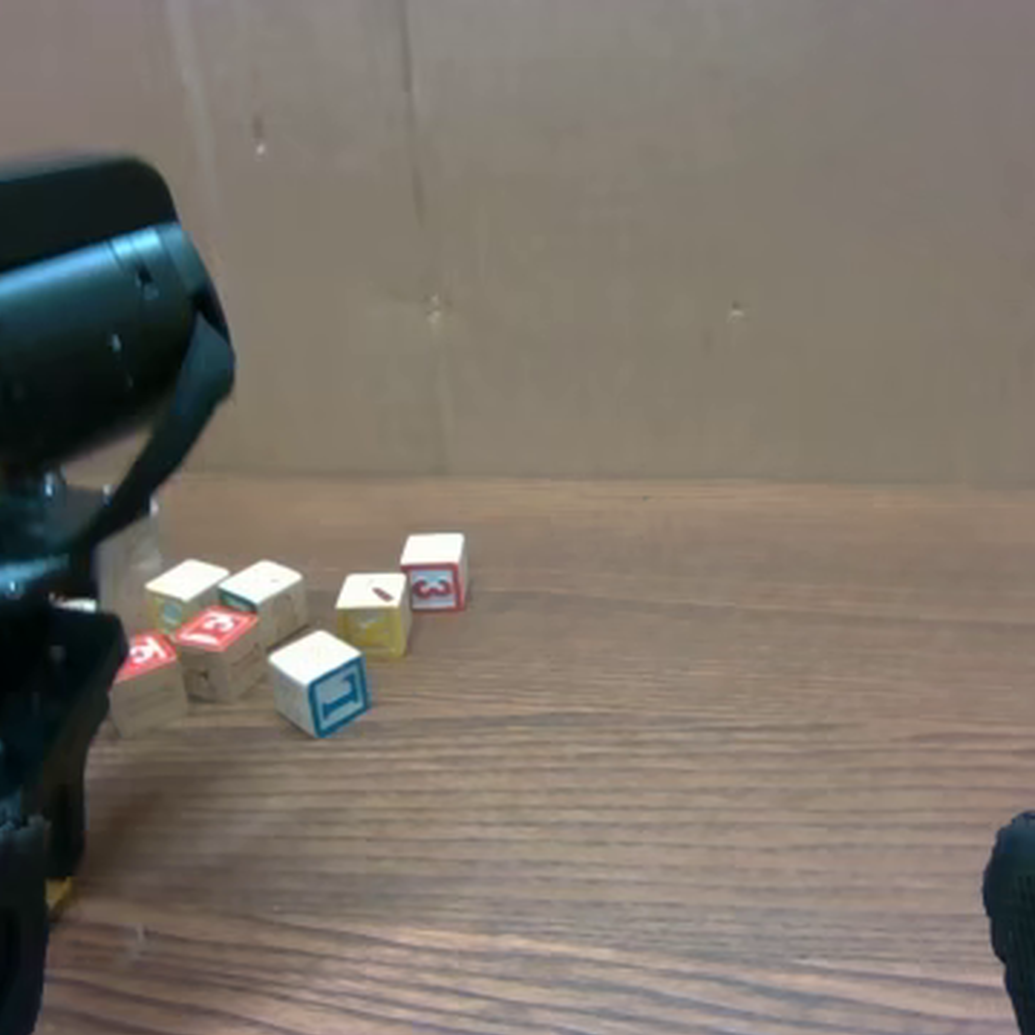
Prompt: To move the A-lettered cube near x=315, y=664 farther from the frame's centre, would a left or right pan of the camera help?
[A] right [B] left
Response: [A] right

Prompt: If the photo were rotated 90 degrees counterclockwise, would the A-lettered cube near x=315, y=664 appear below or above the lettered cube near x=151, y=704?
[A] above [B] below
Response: [A] above

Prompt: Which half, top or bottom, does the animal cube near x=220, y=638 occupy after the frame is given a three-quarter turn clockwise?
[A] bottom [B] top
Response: [A] bottom

